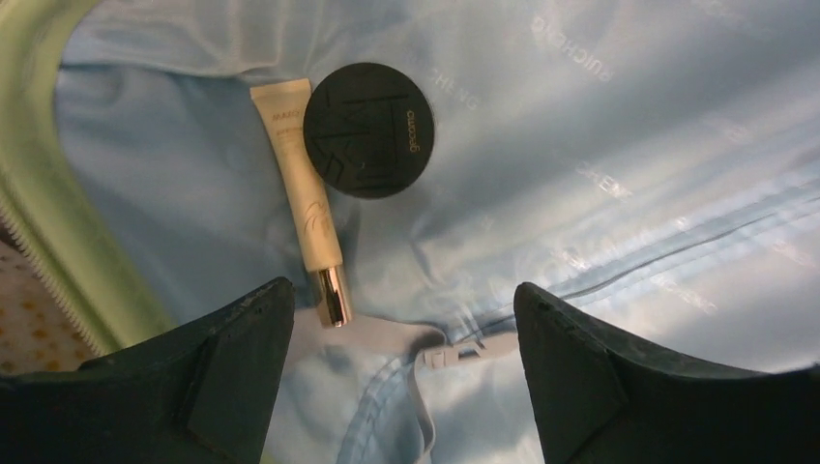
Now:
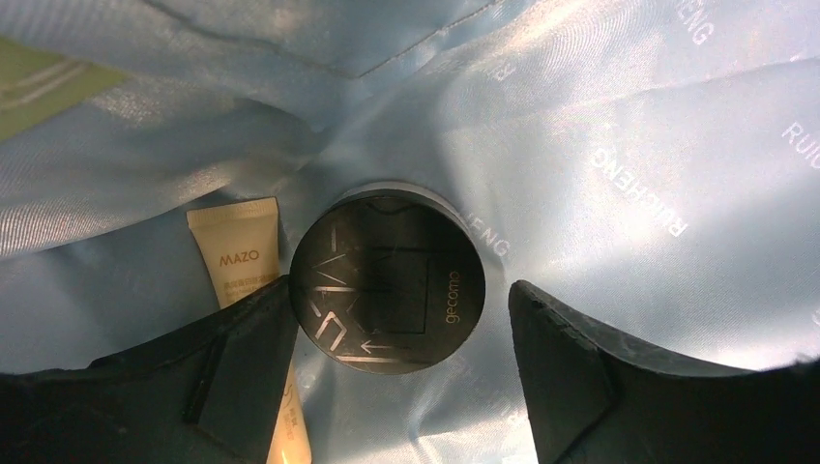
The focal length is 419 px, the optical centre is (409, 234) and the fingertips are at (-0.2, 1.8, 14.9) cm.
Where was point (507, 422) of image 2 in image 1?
[481, 226]
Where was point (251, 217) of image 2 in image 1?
[293, 91]
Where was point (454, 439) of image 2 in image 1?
[442, 243]
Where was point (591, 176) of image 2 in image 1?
[531, 38]
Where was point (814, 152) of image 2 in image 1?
[707, 2]
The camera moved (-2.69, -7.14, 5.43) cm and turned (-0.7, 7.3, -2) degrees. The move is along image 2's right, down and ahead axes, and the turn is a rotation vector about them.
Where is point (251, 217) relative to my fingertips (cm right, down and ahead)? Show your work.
Same point in image 1: (293, 91)
Lens distortion: small
With the camera's turn undone = (293, 91) rotated by (0.7, -7.3, 2) degrees = (238, 74)
Disparity in y = 74 - 217 = -143 px
Pixels from centre = 74 - 234 = -160 px
Depth = (focal length * move down - pixels from centre * move ahead) / disparity = (419 * (-7.14) - (-160) * 5.43) / (-143) = (-2991.66 - (-868.8)) / (-143) = -2122.86 / (-143) = 14.8 cm
Right of the camera = (x - centre x) * depth / focal length = (251 - 409) * 14.8 / 419 = -5.6 cm
Down from the camera = (y - centre y) * depth / focal length = (217 - 234) * 14.8 / 419 = -0.6 cm
Offset = (right, down, depth) - fingertips = (-5.6, -0.6, 14.8) - (-0.2, 1.8, 14.9) = (-5.4, -2.4, -0.1) cm
Would the fingertips close on that exact spot? no
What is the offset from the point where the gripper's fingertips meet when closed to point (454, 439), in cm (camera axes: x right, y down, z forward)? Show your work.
Same point in image 1: (442, 243)
Lens distortion: small
With the camera's turn undone = (442, 243) rotated by (0.7, -7.3, 2) degrees = (388, 238)
Disparity in y = 238 - 439 = -201 px
Pixels from centre = 238 - 234 = 4 px
Depth = (focal length * move down - pixels from centre * move ahead) / disparity = (419 * (-7.14) - 4 * 5.43) / (-201) = (-2991.66 - 21.72) / (-201) = -3013.38 / (-201) = 15.0 cm
Right of the camera = (x - centre x) * depth / focal length = (454 - 409) * 15.0 / 419 = 1.6 cm
Down from the camera = (y - centre y) * depth / focal length = (439 - 234) * 15.0 / 419 = 7.3 cm
Offset = (right, down, depth) - fingertips = (1.6, 7.3, 15.0) - (-0.2, 1.8, 14.9) = (1.8, 5.5, 0.1) cm
Would the fingertips close on that exact spot? no
